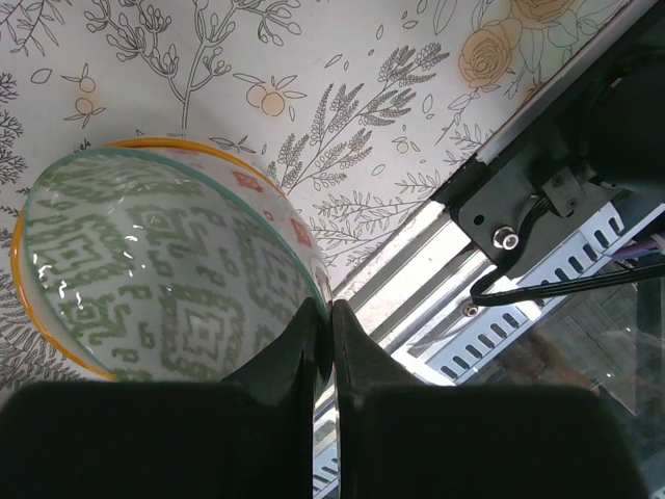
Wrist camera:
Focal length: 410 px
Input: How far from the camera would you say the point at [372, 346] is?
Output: About 9.8 cm.
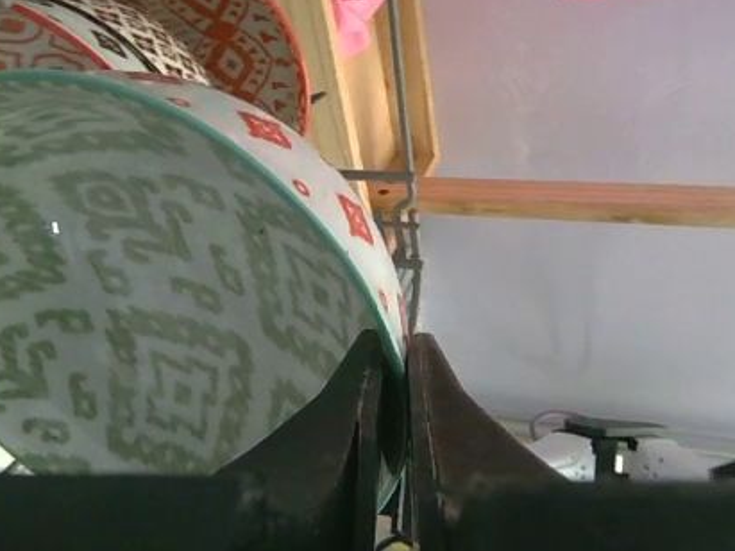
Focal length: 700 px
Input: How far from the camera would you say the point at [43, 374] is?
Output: About 17.9 cm.
